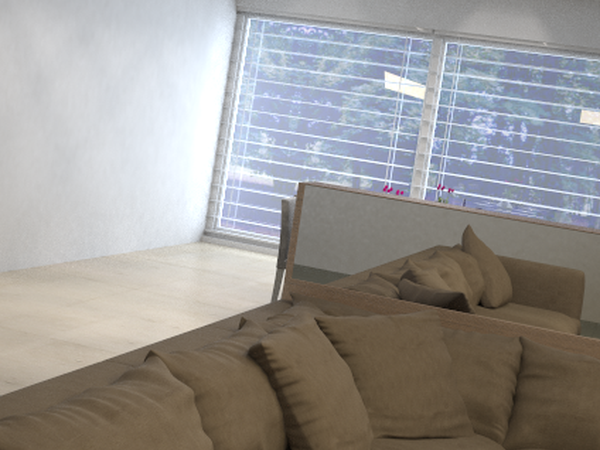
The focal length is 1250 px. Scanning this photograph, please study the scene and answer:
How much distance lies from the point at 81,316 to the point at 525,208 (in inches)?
196

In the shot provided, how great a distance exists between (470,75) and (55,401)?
336 inches

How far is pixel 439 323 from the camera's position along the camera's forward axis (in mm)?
3808

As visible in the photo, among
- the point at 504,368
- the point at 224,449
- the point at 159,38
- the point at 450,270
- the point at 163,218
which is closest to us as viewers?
the point at 224,449

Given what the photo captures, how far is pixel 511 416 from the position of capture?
12.4ft

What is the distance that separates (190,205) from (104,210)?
1812 mm

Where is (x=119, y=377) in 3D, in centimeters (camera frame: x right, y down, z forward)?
(-37, 31, 261)

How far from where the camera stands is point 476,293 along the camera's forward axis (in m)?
4.09

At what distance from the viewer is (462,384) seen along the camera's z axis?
12.4 ft

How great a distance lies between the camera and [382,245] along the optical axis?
417 centimetres

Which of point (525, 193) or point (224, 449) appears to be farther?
point (525, 193)

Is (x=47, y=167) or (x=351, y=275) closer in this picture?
(x=351, y=275)

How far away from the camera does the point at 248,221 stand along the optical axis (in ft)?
36.9

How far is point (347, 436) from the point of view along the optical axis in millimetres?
3087

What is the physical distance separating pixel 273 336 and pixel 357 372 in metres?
0.47

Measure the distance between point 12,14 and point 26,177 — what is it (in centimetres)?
110

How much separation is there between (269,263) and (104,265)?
6.50 feet

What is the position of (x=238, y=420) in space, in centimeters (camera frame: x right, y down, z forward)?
(-14, 43, 283)

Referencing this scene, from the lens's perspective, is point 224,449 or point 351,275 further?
point 351,275

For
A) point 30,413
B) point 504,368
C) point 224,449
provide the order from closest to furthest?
point 30,413
point 224,449
point 504,368

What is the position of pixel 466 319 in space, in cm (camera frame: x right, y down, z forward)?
(52, 29, 410)

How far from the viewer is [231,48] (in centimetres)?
1109

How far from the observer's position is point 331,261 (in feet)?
13.8
